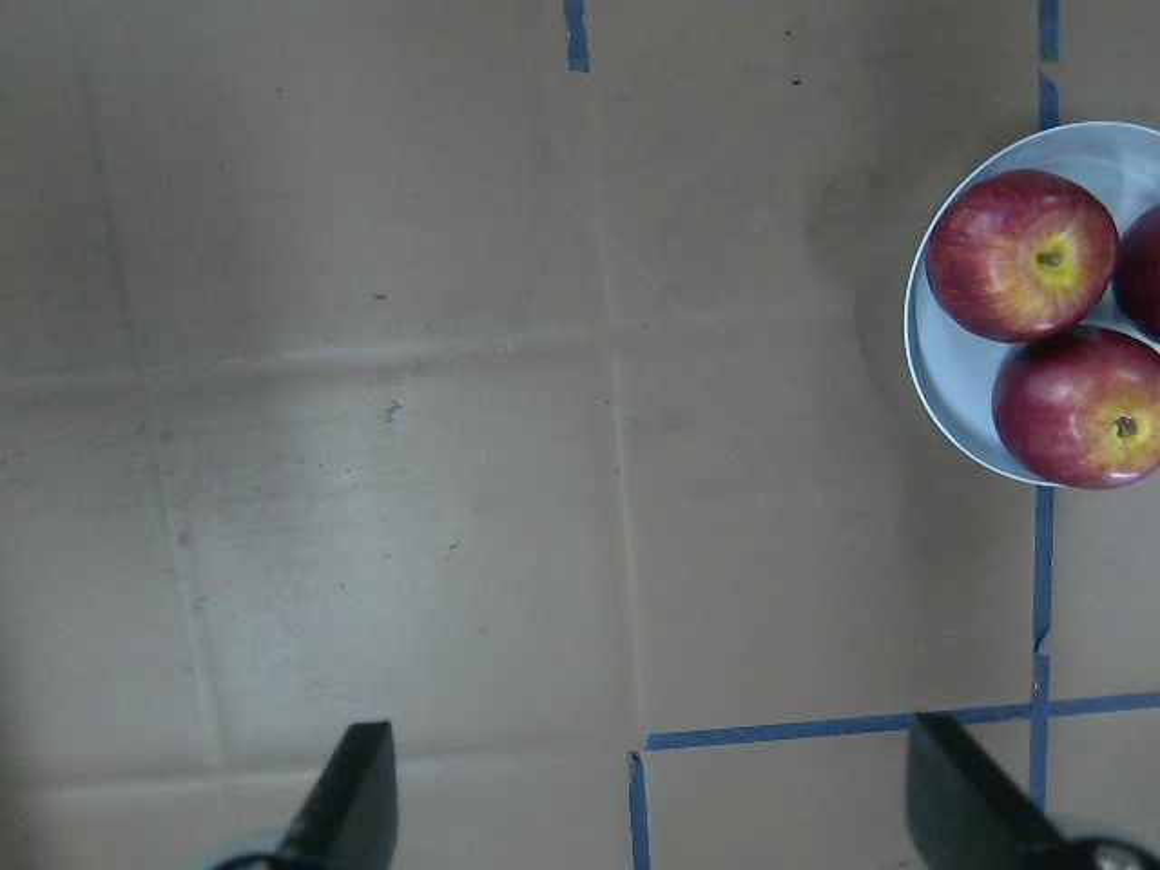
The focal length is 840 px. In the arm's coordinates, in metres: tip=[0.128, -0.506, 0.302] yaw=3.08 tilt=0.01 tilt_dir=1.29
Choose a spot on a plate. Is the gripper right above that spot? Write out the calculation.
Plate: at (1110, 158)
Spot straight below the gripper: (608, 473)
Gap right in the picture ≈ 0.257 m
Gap up in the picture ≈ 0.157 m
Picture right, in the arm's axes = (cos(yaw), sin(yaw)) = (cos(3.08), sin(3.08)) = (-0.998, 0.062)
Picture up, in the arm's axes = (-sin(yaw), cos(yaw)) = (-0.062, -0.998)
Move = gap right × picture right + gap up × picture up = 0.257 × (-0.998, 0.062) + 0.157 × (-0.062, -0.998) = (-0.266, -0.141) m
Goal = tip + move = (0.128, -0.506) + (-0.266, -0.141) = (-0.138, -0.647) m
Distance to move = √((-0.266)² + (-0.141)²) = 0.301 m
Lined up (within 0.02 m)? 0.301 ≥ 0.02, so no
